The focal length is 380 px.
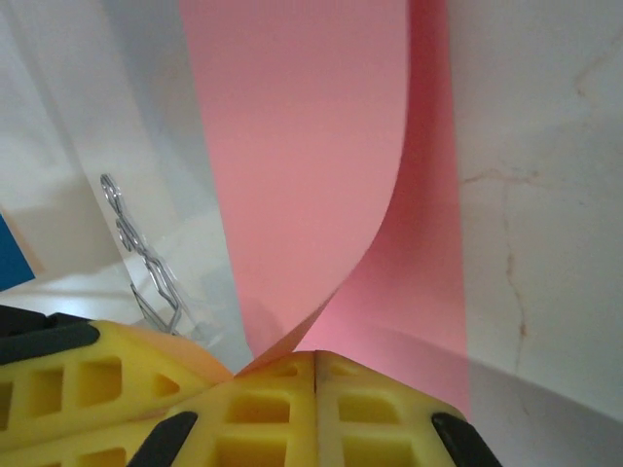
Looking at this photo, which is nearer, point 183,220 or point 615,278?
point 615,278

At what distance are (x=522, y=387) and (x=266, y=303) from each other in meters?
0.130

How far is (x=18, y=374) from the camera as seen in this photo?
89 mm

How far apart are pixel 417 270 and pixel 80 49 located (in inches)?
13.33

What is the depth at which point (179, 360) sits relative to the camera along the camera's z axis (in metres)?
0.090

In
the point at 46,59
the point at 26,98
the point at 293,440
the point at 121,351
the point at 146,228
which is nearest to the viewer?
the point at 293,440

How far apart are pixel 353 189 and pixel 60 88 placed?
1.696 ft

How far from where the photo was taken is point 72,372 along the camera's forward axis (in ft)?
0.290

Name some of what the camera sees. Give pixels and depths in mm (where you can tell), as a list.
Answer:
- wire clip (144, 255)
- sheet (303, 147): 119 mm

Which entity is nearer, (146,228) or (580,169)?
(580,169)

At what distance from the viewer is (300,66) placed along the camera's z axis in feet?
0.348

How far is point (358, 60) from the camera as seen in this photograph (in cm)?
8.9

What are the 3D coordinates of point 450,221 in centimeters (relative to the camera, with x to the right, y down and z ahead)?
(3.2, -0.3, 8.7)

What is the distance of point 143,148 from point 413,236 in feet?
0.758

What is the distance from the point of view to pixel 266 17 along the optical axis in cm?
10.9

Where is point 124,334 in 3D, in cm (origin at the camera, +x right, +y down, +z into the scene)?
(-4.6, 2.5, 9.3)

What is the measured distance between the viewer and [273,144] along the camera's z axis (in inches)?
5.22

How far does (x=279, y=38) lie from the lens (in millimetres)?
108
